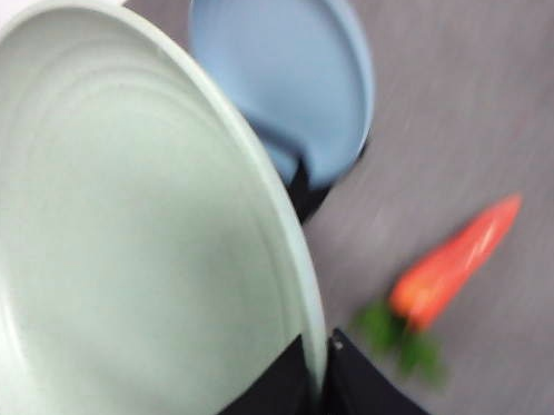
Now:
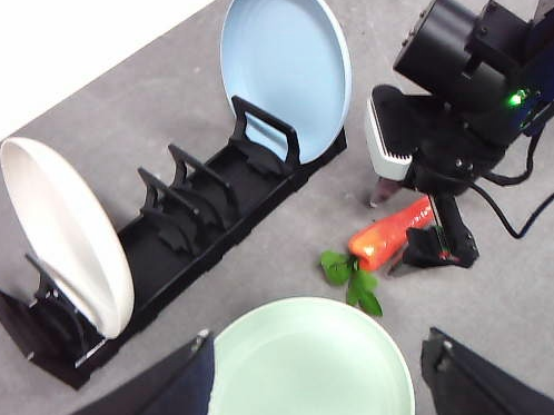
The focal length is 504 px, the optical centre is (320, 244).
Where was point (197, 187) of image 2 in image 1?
hidden
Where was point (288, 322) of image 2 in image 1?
hidden
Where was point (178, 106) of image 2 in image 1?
hidden
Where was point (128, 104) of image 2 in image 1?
hidden
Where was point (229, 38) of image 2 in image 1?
[200, 28]
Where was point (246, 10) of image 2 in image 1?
out of view
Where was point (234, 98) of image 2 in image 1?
hidden
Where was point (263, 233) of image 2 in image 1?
hidden
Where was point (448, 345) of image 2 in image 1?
on the gripper
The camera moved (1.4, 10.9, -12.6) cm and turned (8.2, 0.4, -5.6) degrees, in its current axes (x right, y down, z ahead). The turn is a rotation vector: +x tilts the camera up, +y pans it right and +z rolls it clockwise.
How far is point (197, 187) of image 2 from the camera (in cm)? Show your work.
Match in image 1: hidden, so can't triangulate
Estimated depth ~ 60.5 cm
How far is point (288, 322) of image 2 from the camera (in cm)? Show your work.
Match in image 1: hidden, so can't triangulate
Estimated depth ~ 49.1 cm
